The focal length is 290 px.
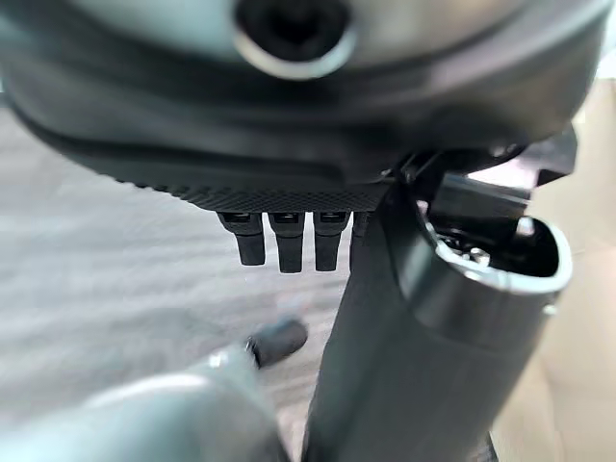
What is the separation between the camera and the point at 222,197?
8.6 cm

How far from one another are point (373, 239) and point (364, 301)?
0.053 ft

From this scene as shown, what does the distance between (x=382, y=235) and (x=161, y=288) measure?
60.5cm

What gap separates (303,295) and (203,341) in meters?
0.213

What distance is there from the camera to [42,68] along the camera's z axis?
0.044m

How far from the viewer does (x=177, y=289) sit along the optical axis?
22.71 inches

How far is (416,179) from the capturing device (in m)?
0.068

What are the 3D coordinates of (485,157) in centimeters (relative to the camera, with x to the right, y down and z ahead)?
(3.4, -1.8, 6.1)

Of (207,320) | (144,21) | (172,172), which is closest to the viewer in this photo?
(144,21)

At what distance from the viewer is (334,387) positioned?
0.086 meters

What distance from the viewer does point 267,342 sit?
0.586 m

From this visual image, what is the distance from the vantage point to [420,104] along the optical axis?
4.8 centimetres

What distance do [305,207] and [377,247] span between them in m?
0.032

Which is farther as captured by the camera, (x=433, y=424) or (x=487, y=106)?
(x=433, y=424)

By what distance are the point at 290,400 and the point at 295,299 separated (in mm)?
198

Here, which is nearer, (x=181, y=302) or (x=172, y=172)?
(x=172, y=172)

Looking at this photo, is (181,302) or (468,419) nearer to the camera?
(468,419)

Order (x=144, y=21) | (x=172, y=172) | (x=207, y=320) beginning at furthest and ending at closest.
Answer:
1. (x=207, y=320)
2. (x=172, y=172)
3. (x=144, y=21)

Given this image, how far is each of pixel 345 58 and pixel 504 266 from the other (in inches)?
2.23

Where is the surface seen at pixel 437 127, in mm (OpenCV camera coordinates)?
(21, -21, 53)

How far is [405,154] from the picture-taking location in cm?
6.1

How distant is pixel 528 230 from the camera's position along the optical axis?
67 mm

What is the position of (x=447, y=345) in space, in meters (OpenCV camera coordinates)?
(0.026, 0.021, 0.060)
